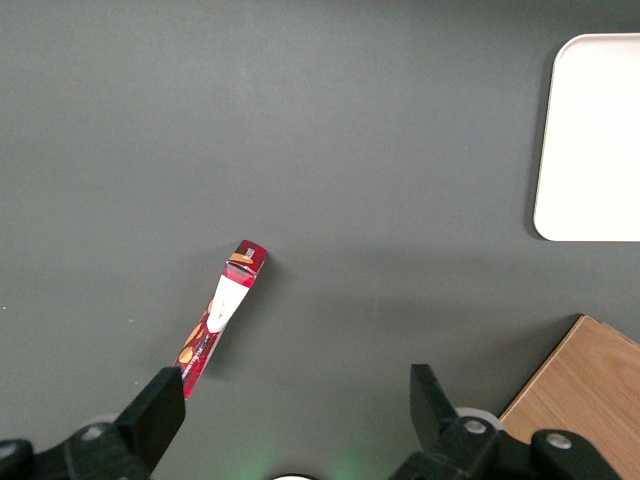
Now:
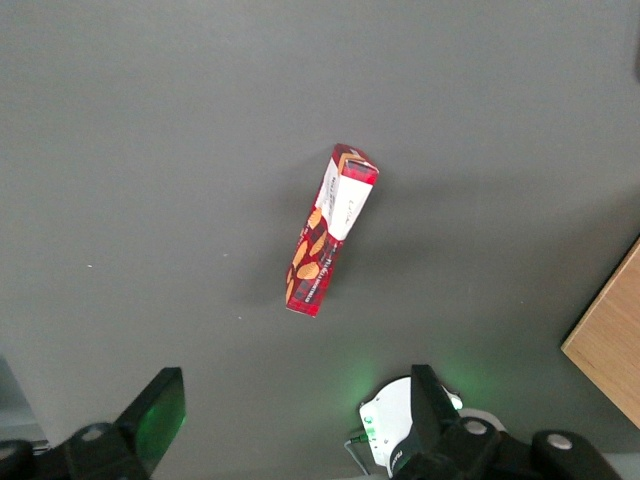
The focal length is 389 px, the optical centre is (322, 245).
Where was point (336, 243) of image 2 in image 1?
[208, 334]
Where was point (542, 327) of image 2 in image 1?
hidden
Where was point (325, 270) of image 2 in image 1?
[196, 357]
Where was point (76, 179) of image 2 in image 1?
[7, 229]
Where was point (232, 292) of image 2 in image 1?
[132, 357]
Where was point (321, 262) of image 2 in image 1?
[195, 349]
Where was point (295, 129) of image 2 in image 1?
[208, 220]
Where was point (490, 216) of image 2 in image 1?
[385, 330]
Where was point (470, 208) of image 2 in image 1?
[366, 319]
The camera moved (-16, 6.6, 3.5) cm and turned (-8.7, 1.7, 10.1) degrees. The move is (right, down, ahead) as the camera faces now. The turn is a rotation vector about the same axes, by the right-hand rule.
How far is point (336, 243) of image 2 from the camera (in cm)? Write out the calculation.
In image 1: (208, 334)
Lens distortion: small
Corrected for the turn = (208, 334) rotated by (8.7, -1.7, -10.1) degrees = (211, 293)
Shift in x = 211 - 336 = -125 px
Pixels from centre = 211 - 322 = -111 px
Depth = (focal length * move right - pixels from centre * move ahead) / shift = (389 * (-16) - (-111) * 3.5) / (-125) = (-6224 - (-388.5)) / (-125) = -5835.5 / (-125) = 46.7 cm
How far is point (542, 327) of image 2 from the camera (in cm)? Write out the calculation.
In image 1: hidden, so can't triangulate
Depth ≈ 66.7 cm
